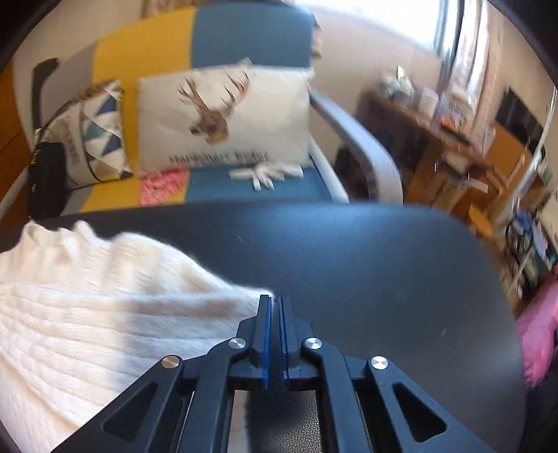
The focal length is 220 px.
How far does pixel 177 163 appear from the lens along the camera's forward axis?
1.732 ft

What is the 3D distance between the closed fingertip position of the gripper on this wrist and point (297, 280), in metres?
0.054

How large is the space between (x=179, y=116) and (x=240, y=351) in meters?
0.577

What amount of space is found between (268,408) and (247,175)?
0.545 metres

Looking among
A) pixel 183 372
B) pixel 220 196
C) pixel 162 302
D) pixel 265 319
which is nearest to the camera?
pixel 183 372

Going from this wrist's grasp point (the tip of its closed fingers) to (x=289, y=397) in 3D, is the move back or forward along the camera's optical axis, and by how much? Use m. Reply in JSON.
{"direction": "back", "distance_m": 0.020}

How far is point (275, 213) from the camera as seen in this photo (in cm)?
22.7

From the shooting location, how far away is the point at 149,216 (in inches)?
8.41

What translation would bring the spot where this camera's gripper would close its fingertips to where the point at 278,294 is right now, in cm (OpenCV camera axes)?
(0.3, 0.6, 4.0)

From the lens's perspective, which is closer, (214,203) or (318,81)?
(214,203)

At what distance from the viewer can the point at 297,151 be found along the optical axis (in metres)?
0.571

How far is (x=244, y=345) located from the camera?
0.248 feet

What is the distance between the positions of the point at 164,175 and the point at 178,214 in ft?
1.358

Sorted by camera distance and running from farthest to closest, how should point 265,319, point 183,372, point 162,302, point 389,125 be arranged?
1. point 389,125
2. point 162,302
3. point 265,319
4. point 183,372

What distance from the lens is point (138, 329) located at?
11.6 centimetres

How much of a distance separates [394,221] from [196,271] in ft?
0.747

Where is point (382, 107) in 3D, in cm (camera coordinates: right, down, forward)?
(50.2, -62.7, 75.6)

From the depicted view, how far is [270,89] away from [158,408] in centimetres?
62.4

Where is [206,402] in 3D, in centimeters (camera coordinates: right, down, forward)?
(-2.0, 4.7, 4.7)

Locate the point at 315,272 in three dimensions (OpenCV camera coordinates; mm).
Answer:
(36, 27, 185)

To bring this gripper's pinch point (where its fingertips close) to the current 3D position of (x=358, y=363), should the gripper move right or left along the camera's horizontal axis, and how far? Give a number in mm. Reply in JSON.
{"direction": "right", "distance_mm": 32}

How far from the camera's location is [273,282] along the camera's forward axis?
0.579 feet

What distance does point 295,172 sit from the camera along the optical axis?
0.572m

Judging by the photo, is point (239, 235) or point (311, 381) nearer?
point (311, 381)

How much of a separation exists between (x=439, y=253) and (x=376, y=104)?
93.7 centimetres

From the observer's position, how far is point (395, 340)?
145 mm
